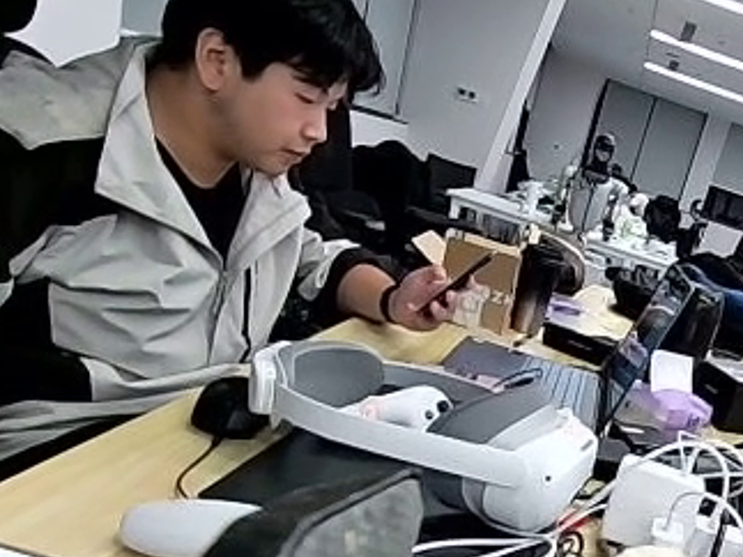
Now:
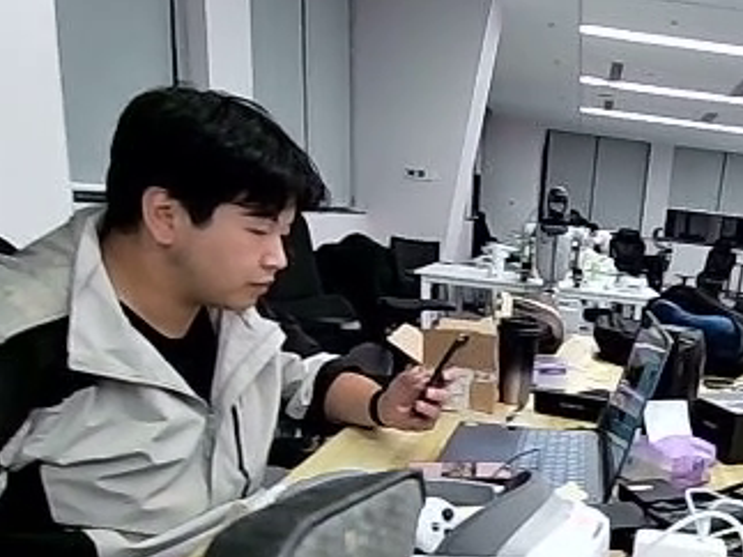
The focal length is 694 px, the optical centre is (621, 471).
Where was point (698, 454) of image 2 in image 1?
[694, 411]
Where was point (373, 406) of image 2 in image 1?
[385, 300]
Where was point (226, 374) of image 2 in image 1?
[247, 236]
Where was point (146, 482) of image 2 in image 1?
[149, 323]
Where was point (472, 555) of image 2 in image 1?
[462, 439]
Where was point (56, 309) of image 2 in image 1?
[92, 129]
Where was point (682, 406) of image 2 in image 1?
[687, 363]
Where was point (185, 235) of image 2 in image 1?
[232, 85]
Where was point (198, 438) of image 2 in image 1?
[208, 293]
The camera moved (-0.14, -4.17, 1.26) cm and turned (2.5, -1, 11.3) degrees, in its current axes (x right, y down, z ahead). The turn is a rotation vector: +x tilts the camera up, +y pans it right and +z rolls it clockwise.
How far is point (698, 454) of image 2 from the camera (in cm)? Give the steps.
In image 1: (694, 411)
Lens distortion: small
With the camera's turn undone = (694, 411) rotated by (-2.5, 1, -11.3) degrees = (696, 427)
Parallax in y = 427 - 454 = -27 px
Pixels from centre = 427 - 471 = -44 px
Depth = (focal length * move down - pixels from centre * move ahead) / parallax = (694 * (-4.17) - (-44) * 1.26) / (-27) = (-2893.98 - (-55.44)) / (-27) = -2838.54 / (-27) = 105.1 cm
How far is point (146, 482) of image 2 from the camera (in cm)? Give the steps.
In image 1: (149, 323)
Lens distortion: small
With the camera's turn undone = (149, 323) rotated by (-2.5, 1, -11.3) degrees = (152, 448)
Parallax in y = 448 - 482 = -34 px
Pixels from centre = 448 - 471 = -23 px
Depth = (focal length * move down - pixels from centre * move ahead) / parallax = (694 * (-4.17) - (-23) * 1.26) / (-34) = (-2893.98 - (-28.98)) / (-34) = -2865 / (-34) = 84.3 cm
